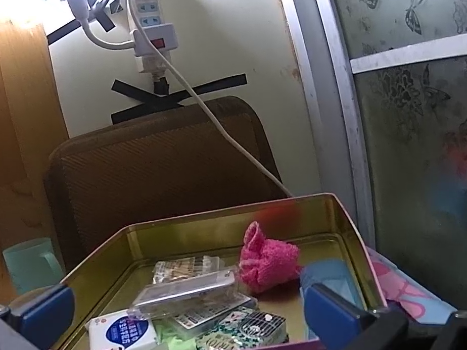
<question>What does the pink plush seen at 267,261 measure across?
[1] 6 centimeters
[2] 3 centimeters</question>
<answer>[1] 6 centimeters</answer>
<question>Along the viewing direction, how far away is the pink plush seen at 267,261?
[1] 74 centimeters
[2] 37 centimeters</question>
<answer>[2] 37 centimeters</answer>
